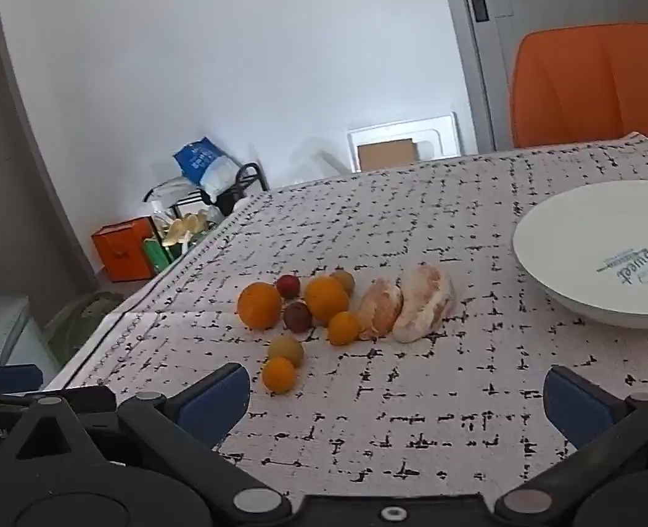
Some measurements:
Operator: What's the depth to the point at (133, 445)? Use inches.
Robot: 3.1 in.
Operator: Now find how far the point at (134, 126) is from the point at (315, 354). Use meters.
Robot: 2.321 m.
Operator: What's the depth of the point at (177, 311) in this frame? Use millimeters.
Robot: 485 mm.
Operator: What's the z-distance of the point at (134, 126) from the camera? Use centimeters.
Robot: 227.2 cm.
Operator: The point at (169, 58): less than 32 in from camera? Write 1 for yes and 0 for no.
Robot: 0
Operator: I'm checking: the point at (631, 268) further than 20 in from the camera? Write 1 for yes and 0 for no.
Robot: 0
